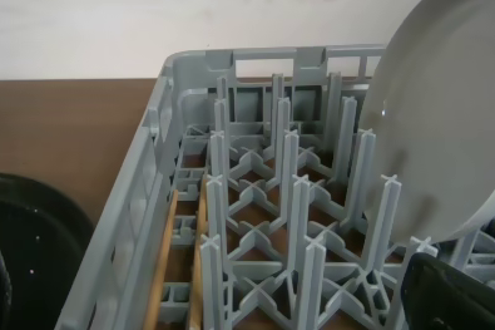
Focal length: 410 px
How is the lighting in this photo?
The lighting is rather dim and soft, with a muted look overall.
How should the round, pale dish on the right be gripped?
Gently, by its rim
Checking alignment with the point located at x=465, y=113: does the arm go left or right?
Right.
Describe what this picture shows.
A gray plastic dish rack with upright pegs sits on a brown surface, holding two thin wooden sticks, with a pale round dish on the right and a dark round item on the left.
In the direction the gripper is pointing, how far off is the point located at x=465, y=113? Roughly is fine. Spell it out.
Seventeen centimetres.
